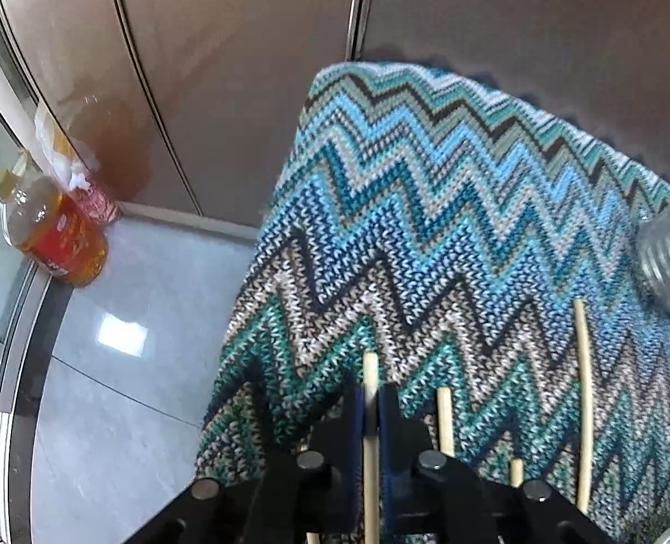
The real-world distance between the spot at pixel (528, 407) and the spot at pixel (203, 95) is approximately 42.3 cm.
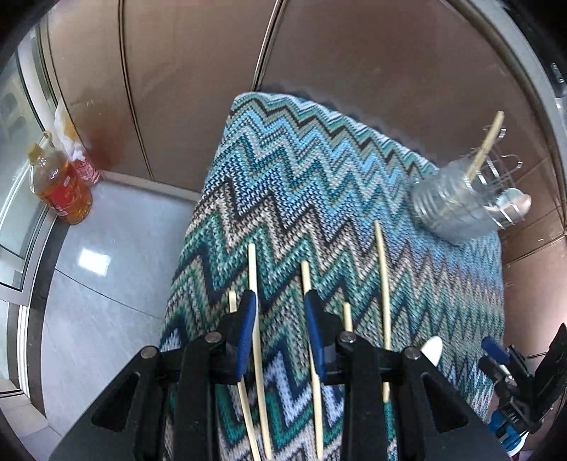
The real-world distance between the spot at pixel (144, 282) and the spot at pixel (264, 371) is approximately 55.2 cm.
